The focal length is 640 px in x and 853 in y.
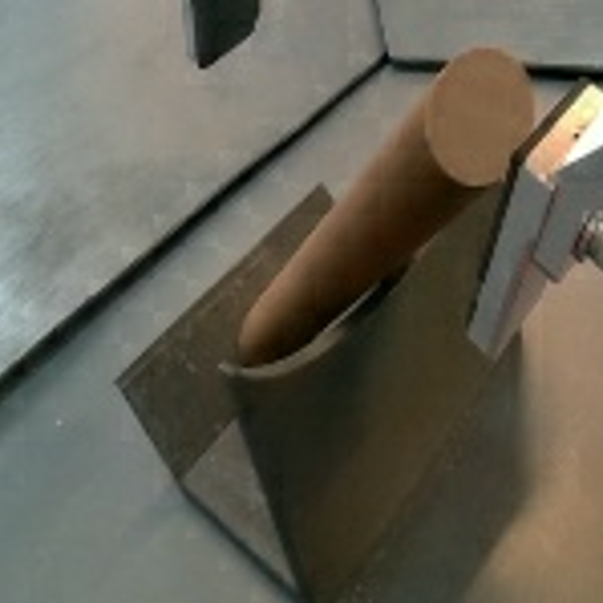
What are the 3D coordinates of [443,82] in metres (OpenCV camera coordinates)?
(0.031, -0.036, 0.139)

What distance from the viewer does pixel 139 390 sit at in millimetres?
251

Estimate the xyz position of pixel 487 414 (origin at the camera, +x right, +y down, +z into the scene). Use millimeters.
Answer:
(67, 31, 229)

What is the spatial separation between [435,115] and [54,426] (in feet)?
0.804

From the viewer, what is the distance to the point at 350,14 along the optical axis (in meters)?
0.498

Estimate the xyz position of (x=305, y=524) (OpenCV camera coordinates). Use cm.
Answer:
(0.1, 4.8, 18.4)

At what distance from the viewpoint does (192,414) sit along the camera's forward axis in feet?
0.838

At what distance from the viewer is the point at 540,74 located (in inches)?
15.49

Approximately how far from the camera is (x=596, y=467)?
200 millimetres

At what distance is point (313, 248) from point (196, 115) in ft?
0.856

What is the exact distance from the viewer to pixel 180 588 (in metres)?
0.222

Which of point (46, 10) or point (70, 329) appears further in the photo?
point (46, 10)

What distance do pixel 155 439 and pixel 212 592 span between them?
53 mm

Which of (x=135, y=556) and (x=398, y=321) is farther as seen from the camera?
(x=135, y=556)

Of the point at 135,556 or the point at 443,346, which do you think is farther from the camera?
the point at 135,556

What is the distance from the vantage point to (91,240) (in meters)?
0.381

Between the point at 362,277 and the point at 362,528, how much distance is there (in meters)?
0.064

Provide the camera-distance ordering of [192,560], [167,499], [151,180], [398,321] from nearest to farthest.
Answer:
[398,321], [192,560], [167,499], [151,180]

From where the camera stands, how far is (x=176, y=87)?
1.417 feet

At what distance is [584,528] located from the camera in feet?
0.617

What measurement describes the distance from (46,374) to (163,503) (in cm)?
13.4

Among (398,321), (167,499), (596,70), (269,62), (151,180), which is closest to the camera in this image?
(398,321)

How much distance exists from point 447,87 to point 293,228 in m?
0.158
